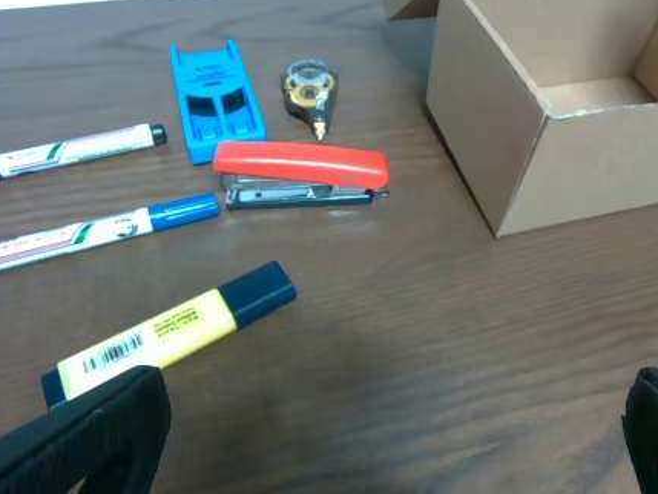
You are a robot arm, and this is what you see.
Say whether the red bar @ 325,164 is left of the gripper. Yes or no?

Yes

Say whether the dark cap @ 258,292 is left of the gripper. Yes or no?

Yes

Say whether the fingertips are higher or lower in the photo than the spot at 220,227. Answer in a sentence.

The fingertips are lower in the photo.

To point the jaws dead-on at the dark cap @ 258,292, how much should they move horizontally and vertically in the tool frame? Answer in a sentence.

Aligning the claw with the dark cap @ 258,292 in the gripper frame takes 68 millimetres left and 73 millimetres down.

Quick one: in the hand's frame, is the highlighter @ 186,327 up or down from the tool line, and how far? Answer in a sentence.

The gripper's vertical error to the highlighter @ 186,327, expressed in its own frame, is 78 millimetres down.

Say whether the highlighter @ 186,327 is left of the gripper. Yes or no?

Yes

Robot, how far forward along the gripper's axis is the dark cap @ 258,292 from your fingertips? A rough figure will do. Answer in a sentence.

In the pointing direction, the distance still to close between the jaws and the dark cap @ 258,292 is 139 millimetres.

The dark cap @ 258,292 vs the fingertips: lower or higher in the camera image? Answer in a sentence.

In the camera image, the dark cap @ 258,292 appears higher than the fingertips.

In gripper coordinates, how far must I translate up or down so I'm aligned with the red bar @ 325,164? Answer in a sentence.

The gripper's vertical error to the red bar @ 325,164, expressed in its own frame, is 31 millimetres down.

